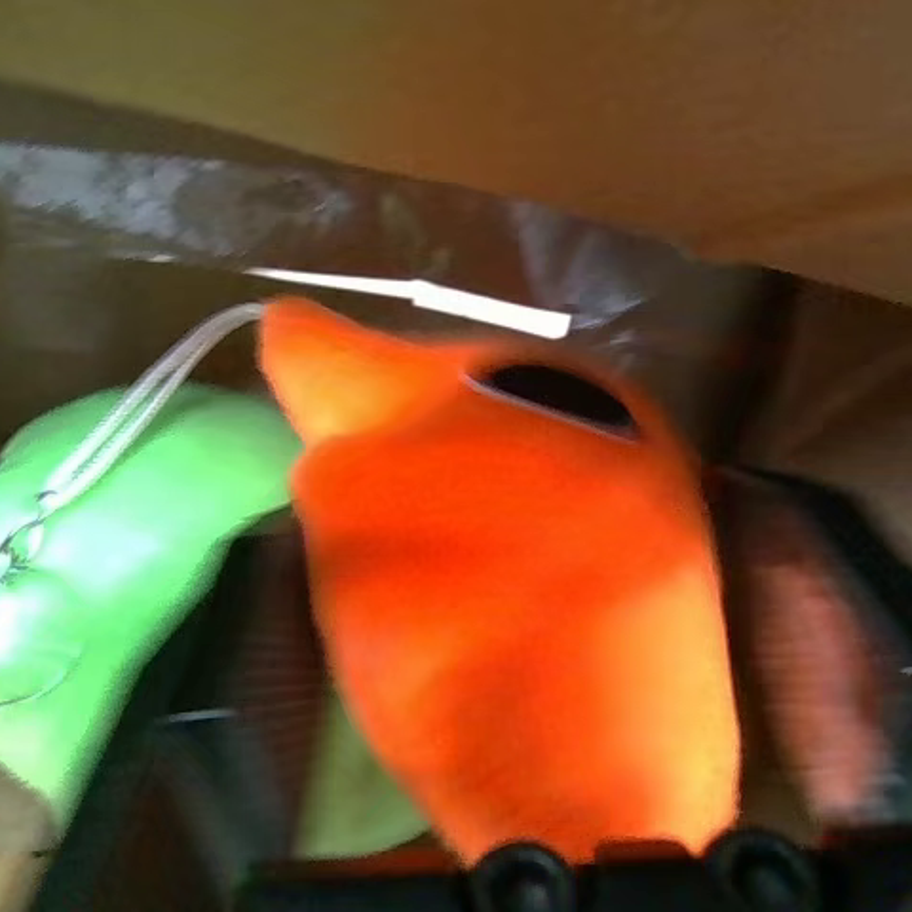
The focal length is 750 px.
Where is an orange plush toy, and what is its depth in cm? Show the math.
Location: (515, 608)
Endpoints: (313, 613), (711, 528)
Size in the image = √((711 - 313)² + (613 - 528)²) = 407 px
Physical size ≈ 4.7 cm
Depth = focal length · physical size / size in the image = 750 · 4.7 / 407 = 8.7 cm
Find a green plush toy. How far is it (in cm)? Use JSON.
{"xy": [118, 551], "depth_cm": 10.4}
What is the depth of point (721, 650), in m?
0.085
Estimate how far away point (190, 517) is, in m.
0.106
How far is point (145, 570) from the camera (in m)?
0.101
